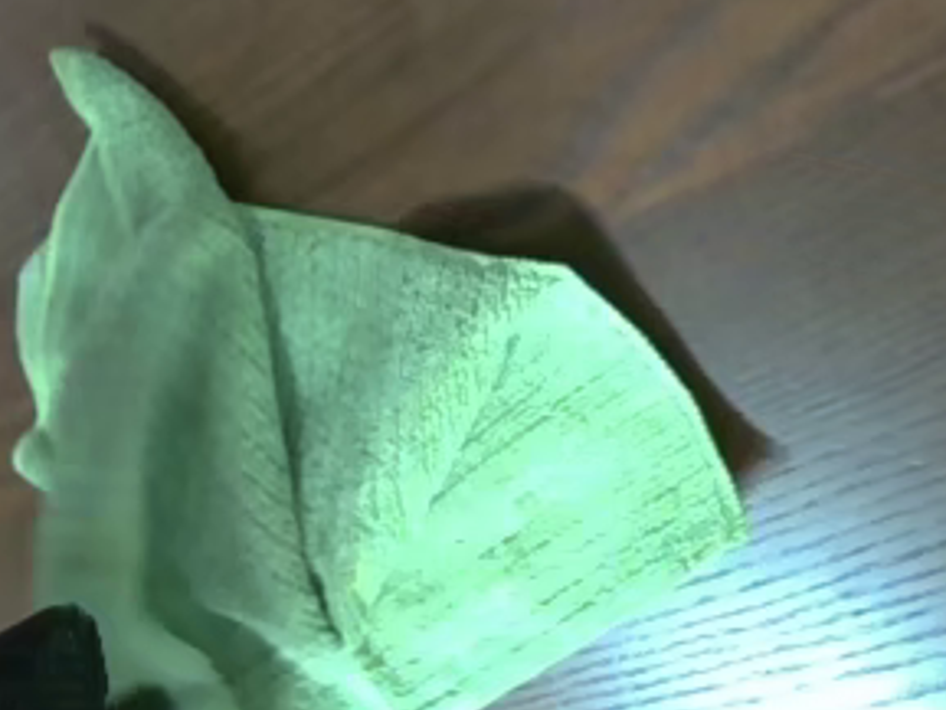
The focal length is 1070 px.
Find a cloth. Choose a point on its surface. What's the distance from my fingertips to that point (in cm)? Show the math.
Where the fingertips would meet: at (544, 706), depth: about 9.5 cm
Cloth: at (371, 462), depth: about 31.1 cm
Forward = object depth - fingertip depth = 31.1 - 9.5 = 21.6 cm
Right of the fingertips: about -5.1 cm
Down from the fingertips: about 0.8 cm
Total distance = sqrt(forward^2 + right^2 + down^2) = sqrt(21.6^2 + (-5.1)^2 + 0.8^2) = 22.2 cm
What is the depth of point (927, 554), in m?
0.28
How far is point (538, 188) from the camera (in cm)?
29.7
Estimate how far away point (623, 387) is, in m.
0.29
